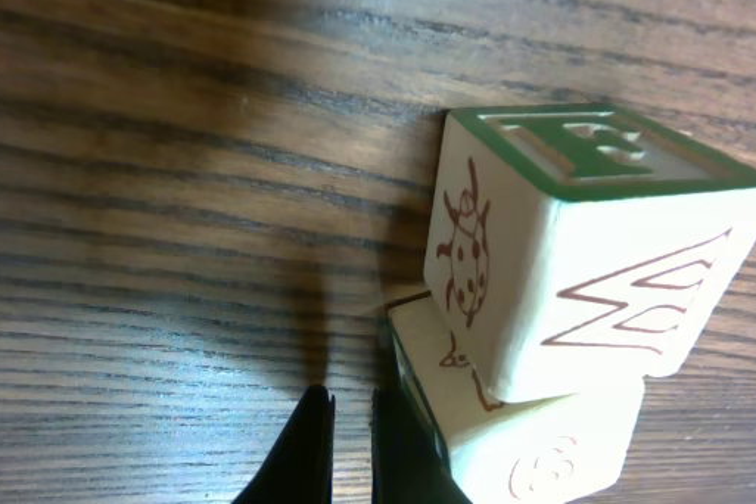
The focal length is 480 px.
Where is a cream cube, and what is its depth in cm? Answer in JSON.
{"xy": [599, 218], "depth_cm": 5.0}
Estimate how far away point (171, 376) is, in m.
0.088
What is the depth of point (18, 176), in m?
0.063
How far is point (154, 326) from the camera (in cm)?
8.1
